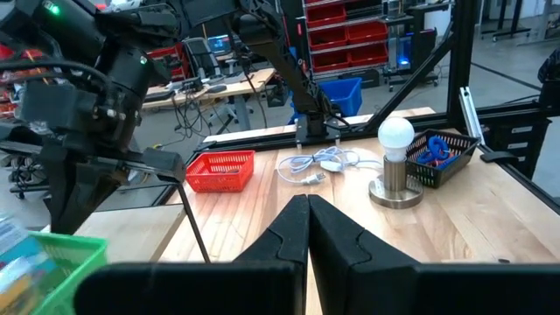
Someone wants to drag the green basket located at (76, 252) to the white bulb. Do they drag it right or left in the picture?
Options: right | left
right
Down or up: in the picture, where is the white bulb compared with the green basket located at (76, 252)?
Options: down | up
up
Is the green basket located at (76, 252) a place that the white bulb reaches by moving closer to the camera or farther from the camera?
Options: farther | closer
closer
